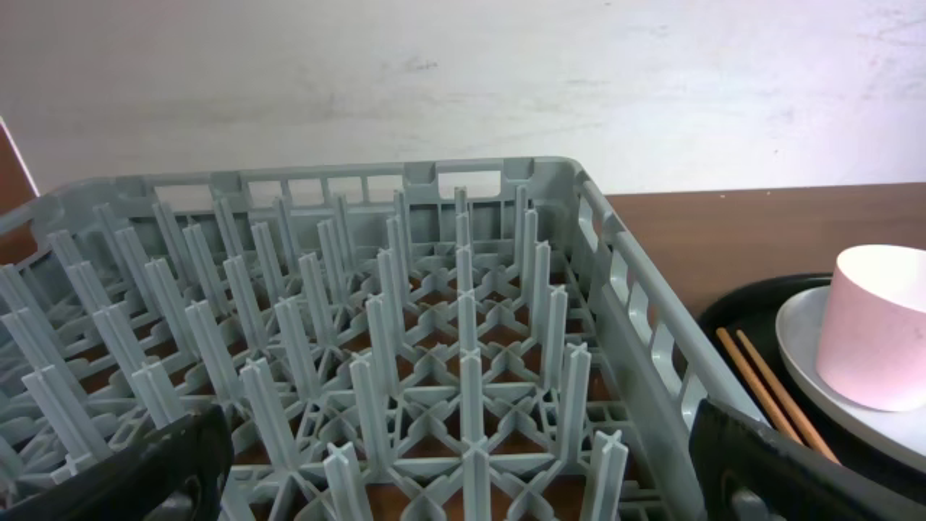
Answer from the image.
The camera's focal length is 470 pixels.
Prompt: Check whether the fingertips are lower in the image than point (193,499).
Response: no

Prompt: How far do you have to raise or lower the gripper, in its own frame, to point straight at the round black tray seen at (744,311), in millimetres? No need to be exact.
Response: 137 down

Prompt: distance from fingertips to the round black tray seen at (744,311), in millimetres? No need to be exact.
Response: 376

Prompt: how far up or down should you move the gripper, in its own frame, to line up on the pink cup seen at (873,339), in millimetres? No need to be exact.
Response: 85 down

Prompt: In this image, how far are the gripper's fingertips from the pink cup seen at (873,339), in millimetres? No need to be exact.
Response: 292

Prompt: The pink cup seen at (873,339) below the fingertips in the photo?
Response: no

